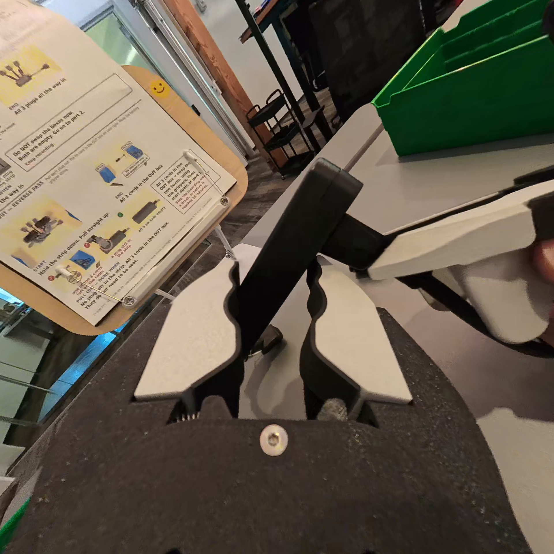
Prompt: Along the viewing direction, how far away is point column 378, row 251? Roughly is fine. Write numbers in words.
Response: Five inches.

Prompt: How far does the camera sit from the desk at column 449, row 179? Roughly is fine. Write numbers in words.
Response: Twelve inches.

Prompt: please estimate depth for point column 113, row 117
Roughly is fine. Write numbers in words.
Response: Twelve inches.

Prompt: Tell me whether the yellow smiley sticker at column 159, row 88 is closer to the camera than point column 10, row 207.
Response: No.

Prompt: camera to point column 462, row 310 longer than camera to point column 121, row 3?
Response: No.

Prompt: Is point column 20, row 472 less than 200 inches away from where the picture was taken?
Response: Yes.

